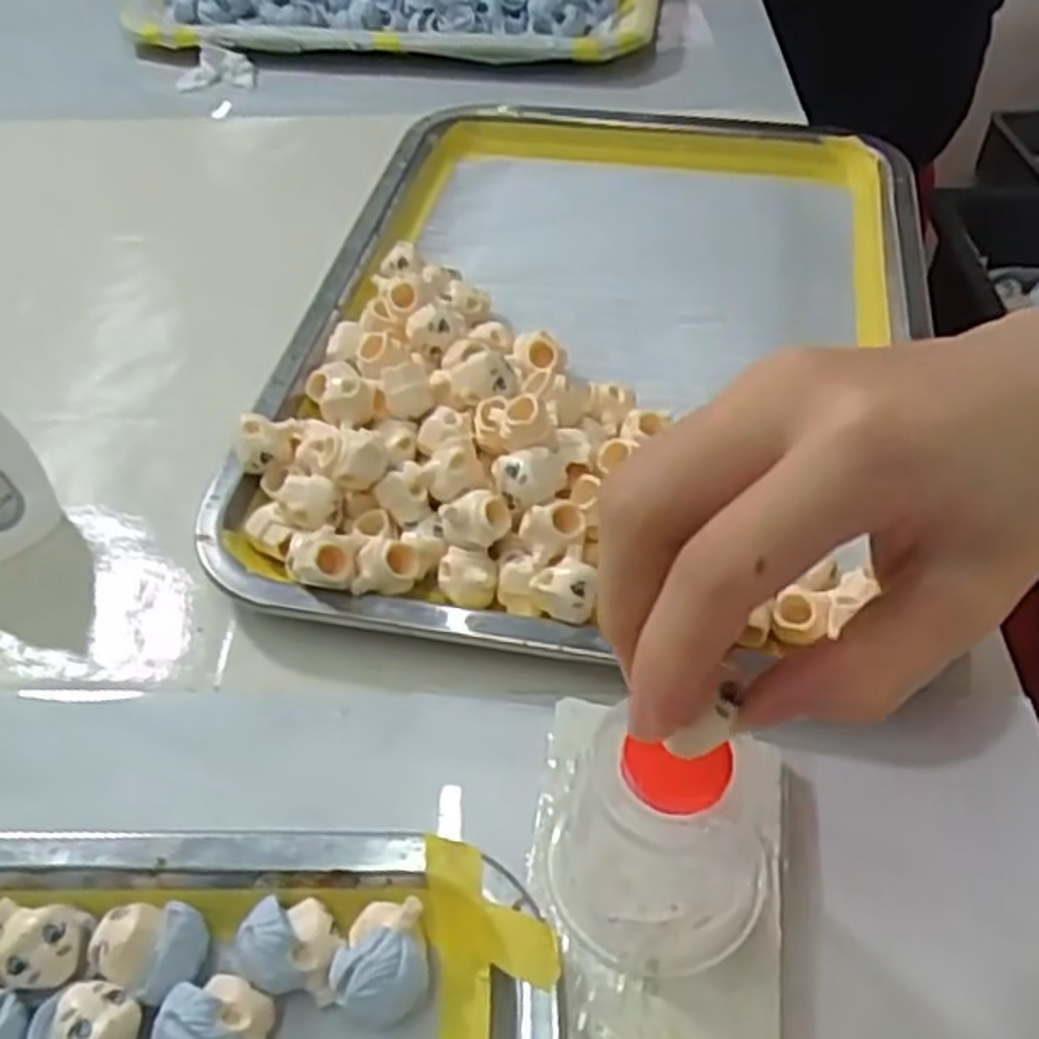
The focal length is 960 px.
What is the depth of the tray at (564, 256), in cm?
41.8
